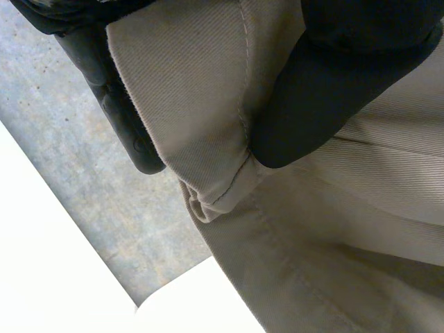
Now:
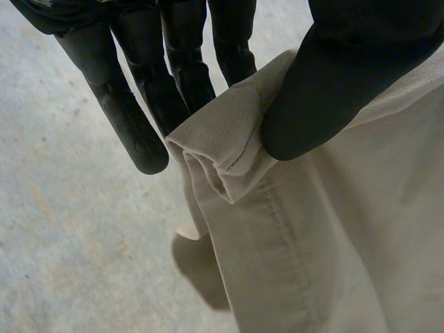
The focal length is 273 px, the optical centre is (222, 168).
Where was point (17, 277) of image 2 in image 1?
[58, 119]
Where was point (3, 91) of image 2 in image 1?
out of view
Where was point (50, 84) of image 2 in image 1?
out of view
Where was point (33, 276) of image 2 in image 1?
[72, 119]
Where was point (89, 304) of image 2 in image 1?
[124, 148]
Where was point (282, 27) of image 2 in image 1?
out of view
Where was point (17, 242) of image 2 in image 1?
[52, 86]
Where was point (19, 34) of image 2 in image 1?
out of view
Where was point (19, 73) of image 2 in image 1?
out of view
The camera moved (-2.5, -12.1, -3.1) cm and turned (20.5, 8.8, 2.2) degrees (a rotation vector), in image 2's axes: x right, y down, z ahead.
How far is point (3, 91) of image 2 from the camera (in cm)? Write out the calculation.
Same point in image 1: out of view, so can't triangulate
Estimated depth ≈ 68.5 cm
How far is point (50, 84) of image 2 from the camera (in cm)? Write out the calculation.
Same point in image 1: out of view, so can't triangulate
Estimated depth ≈ 71.5 cm
